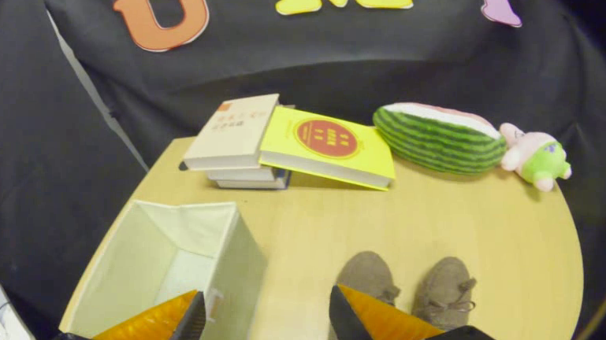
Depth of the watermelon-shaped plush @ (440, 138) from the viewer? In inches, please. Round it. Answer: approximately 17 inches
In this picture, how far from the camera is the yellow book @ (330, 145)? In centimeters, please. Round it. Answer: approximately 52 centimeters
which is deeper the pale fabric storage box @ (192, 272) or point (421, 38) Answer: point (421, 38)
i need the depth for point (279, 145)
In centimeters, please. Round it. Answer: approximately 49 centimeters
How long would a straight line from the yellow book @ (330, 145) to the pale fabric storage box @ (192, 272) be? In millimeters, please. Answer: approximately 388 millimeters
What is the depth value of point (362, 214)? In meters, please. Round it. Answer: approximately 0.47 meters
